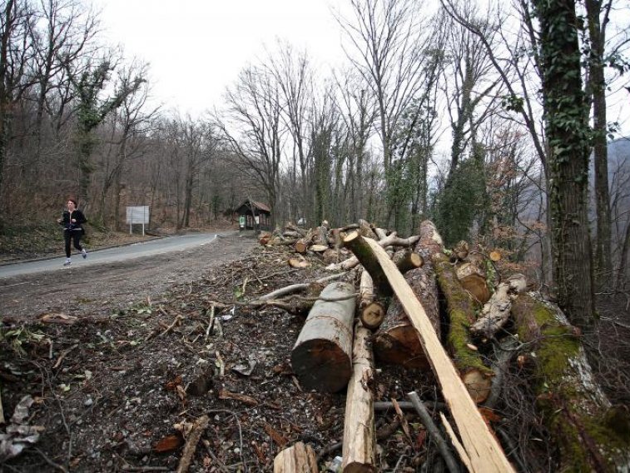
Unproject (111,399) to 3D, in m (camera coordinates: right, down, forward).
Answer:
(-1.90, 1.53, 3.13)

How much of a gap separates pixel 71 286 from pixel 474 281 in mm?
7771

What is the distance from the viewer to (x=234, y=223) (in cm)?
4676

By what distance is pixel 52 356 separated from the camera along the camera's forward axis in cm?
350

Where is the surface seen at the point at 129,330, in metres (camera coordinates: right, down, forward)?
(-2.42, 1.22, 4.35)

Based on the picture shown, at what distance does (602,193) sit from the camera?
705 cm

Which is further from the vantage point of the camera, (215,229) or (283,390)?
(215,229)

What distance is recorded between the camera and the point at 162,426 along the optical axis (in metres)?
2.90

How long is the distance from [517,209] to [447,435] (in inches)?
887

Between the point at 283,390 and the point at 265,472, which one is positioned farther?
the point at 283,390

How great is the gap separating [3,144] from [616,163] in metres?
24.1

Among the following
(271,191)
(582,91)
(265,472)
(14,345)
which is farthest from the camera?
(271,191)

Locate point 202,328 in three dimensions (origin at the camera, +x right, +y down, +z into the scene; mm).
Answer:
(-1485, 1216, 4397)

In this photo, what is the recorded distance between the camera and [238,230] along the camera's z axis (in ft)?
141

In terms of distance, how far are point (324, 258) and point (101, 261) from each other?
700 centimetres

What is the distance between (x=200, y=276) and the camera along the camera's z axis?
24.0 feet

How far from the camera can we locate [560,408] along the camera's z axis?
252 centimetres

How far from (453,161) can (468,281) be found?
50.1 ft

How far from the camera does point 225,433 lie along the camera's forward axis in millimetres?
2938

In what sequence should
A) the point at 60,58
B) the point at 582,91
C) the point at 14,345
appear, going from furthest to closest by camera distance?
the point at 60,58
the point at 582,91
the point at 14,345

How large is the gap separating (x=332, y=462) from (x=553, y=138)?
4.59 m

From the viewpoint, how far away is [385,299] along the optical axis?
4.73 m

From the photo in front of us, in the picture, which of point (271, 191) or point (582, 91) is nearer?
point (582, 91)
